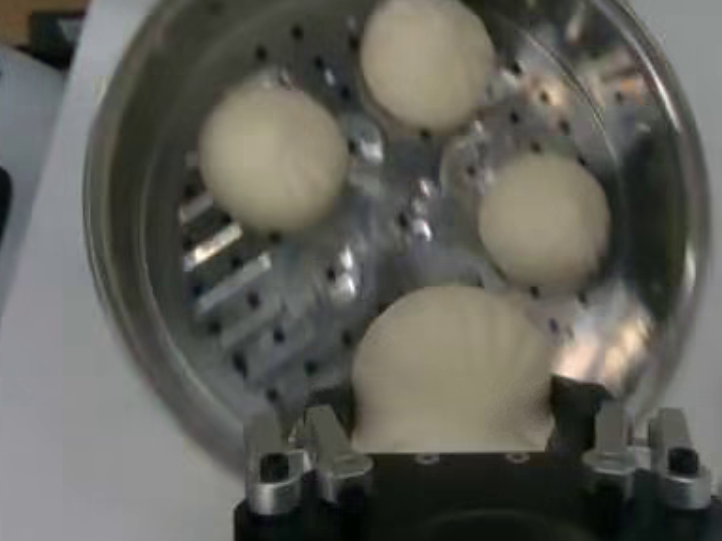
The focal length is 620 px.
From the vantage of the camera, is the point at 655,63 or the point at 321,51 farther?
the point at 321,51

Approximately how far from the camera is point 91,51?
506 mm

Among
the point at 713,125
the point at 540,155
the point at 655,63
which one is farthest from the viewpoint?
the point at 713,125

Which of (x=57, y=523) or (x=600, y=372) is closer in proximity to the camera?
(x=600, y=372)

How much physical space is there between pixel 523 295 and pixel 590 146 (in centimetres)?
9.7

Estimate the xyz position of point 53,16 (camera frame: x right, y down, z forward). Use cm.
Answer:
(-57.0, -47.7, 120.9)

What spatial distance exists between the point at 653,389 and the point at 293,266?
0.197 meters

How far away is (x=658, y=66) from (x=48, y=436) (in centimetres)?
47.0

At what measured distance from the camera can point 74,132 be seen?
1.636ft

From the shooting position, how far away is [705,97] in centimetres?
55.0

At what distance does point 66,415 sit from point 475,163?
34.5 cm

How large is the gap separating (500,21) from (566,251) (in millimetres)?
142

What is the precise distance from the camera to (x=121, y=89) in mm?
283

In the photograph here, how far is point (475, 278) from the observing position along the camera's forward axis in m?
0.355

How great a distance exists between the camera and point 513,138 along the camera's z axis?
36.0cm

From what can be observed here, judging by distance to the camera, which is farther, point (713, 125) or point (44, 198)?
point (713, 125)

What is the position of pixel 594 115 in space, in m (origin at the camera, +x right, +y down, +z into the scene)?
(0.138, -0.091, 0.351)

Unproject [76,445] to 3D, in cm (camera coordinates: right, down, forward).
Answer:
(-20.3, 12.6, 47.2)

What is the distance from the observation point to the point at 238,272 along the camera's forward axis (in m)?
0.346

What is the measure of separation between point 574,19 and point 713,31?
33.2 centimetres

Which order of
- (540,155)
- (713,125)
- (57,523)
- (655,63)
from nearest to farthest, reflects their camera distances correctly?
(655,63), (540,155), (57,523), (713,125)

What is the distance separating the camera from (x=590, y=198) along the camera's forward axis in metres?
0.323

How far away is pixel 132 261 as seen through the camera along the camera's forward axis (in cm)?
31.8
